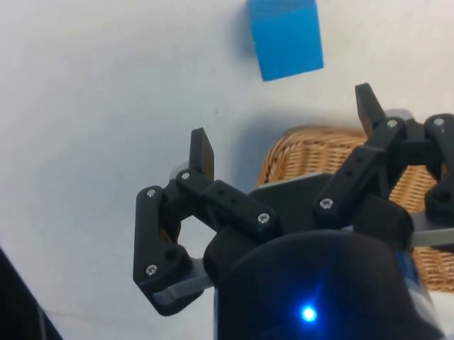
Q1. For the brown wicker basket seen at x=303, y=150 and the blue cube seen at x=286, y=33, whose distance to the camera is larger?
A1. the brown wicker basket

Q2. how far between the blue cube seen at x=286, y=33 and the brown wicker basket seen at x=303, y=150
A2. 14cm

